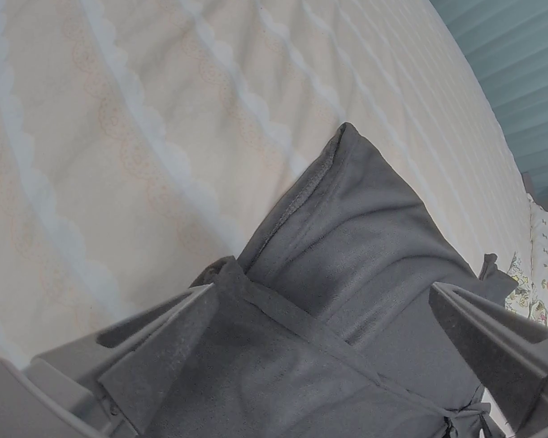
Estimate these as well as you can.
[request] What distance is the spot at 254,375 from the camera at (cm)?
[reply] 14.1
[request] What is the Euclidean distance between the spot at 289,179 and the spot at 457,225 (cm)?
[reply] 31.5
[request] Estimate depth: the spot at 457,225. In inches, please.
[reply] 12.0
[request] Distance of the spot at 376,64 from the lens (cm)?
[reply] 25.7
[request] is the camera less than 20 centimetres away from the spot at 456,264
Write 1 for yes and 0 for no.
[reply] 0
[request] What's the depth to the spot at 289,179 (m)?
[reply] 0.173
